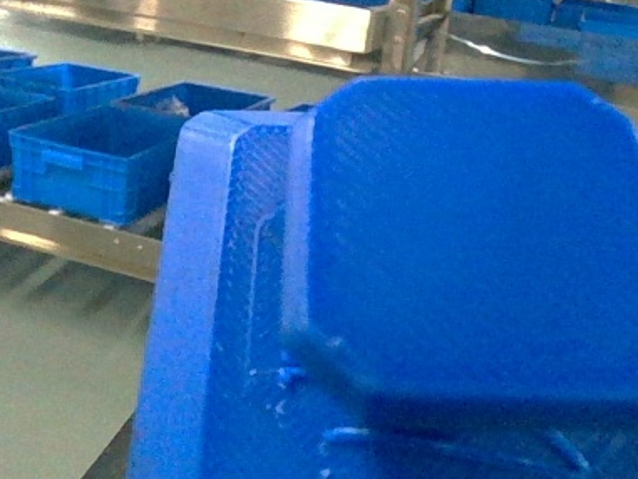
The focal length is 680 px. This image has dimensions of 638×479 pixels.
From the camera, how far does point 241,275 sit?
67 mm

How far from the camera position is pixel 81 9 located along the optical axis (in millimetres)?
1219

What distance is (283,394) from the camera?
0.063 m

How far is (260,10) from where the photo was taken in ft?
3.694

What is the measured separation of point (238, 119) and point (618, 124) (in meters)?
0.040

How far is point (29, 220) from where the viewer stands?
1.519m

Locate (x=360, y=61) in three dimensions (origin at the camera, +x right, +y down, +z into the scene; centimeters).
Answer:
(7.2, -30.7, 115.5)

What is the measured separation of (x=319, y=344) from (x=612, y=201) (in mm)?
29

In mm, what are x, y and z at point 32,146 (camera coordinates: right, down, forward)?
(-641, -209, 1509)

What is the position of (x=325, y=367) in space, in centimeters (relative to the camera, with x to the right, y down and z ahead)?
(0.1, 1.0, 5.2)

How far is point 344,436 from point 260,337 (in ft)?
0.040

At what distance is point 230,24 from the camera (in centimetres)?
115.1

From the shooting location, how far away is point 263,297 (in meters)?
0.067

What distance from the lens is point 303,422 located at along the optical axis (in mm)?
62

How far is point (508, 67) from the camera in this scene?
53.04 inches
